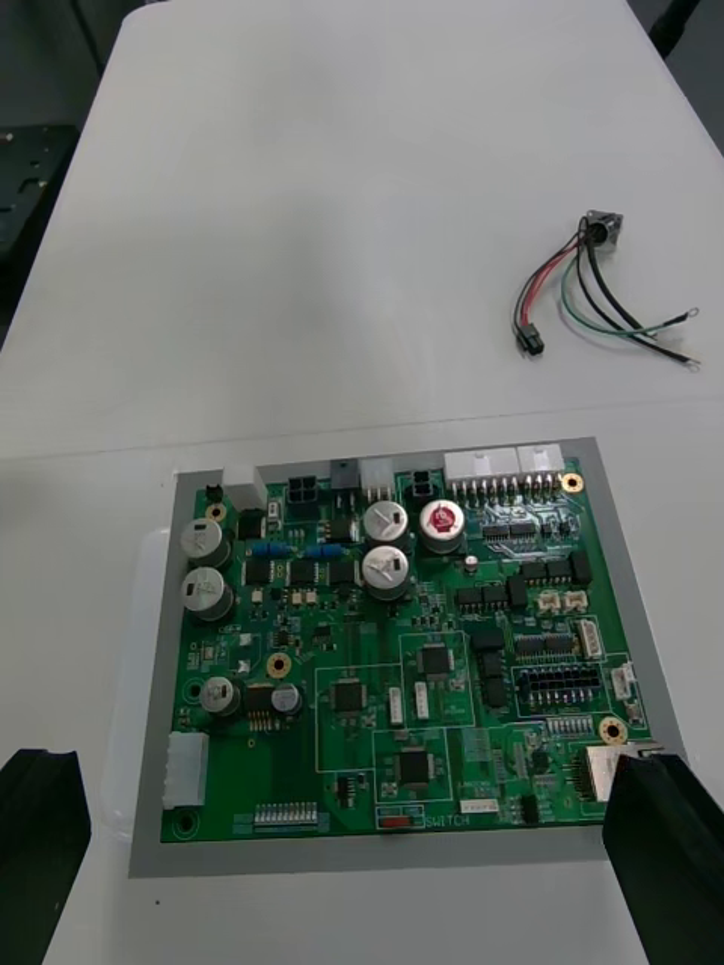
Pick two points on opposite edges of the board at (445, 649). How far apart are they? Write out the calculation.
Physical span ~ 17.3 cm
Edges: (178, 666), (625, 639)
Span in the image = sqrt((625 - 178)**2 + (666 - 639)**2) = 448 px
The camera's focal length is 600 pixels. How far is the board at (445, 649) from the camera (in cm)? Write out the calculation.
Depth = focal length * physical span / span in the image = 600 * 17.3 / 448 = 23.2 cm
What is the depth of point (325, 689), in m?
0.23
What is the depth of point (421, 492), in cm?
25.2
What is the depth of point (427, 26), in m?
0.81
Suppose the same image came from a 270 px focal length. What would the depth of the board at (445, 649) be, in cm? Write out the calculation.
Depth = focal length * physical span / span in the image = 270 * 17.3 / 448 = 10.4 cm
